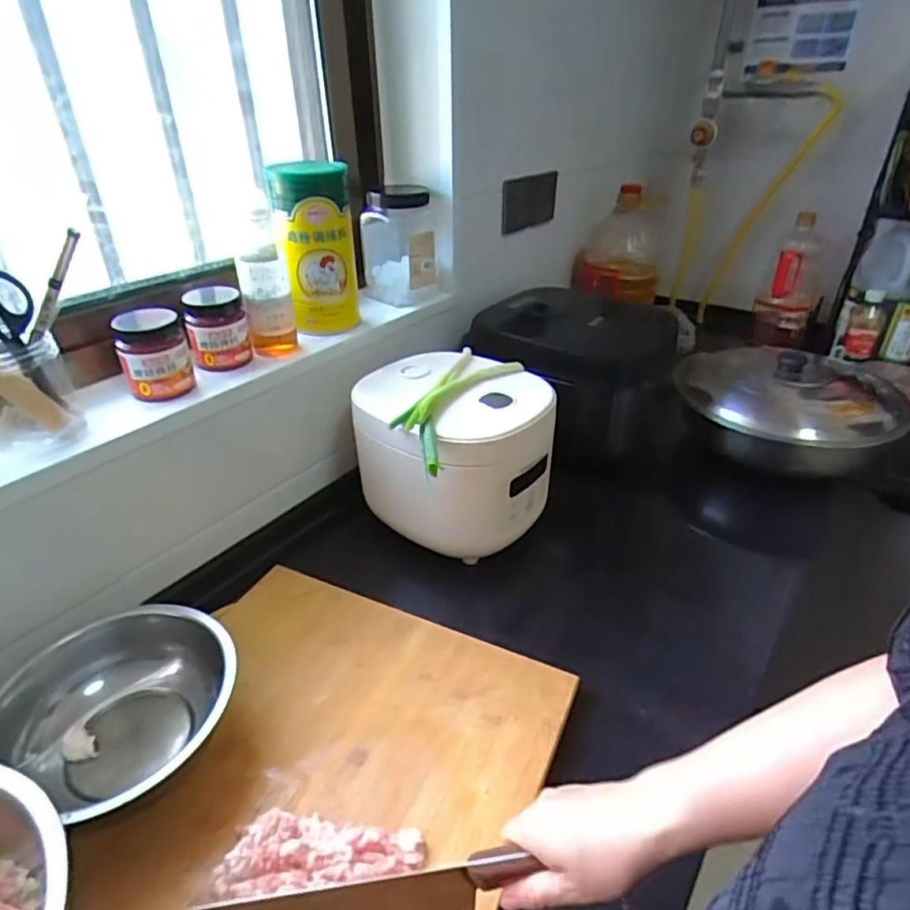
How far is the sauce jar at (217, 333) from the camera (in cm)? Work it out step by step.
Edge pixels: (206, 286), (226, 371)
True size ≈ 10.6 cm
Size in the image = sqrt((226 - 206)^2 + (371 - 286)^2) = 87 px
Focal length ≈ 590 px
Depth = focal length * true size / size in the image = 590 * 10.6 / 87 = 71.9 cm
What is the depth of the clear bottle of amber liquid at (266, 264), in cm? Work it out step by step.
Edge pixels: (256, 193), (288, 353)
True size ≈ 20.9 cm
Size in the image = sqrt((288 - 256)^2 + (353 - 193)^2) = 163 px
Depth = focal length * true size / size in the image = 590 * 20.9 / 163 = 75.7 cm
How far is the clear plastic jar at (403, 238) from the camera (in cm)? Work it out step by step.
Edge pixels: (395, 185), (401, 307)
True size ≈ 18.9 cm
Size in the image = sqrt((401 - 395)^2 + (307 - 185)^2) = 122 px
Depth = focal length * true size / size in the image = 590 * 18.9 / 122 = 91.4 cm
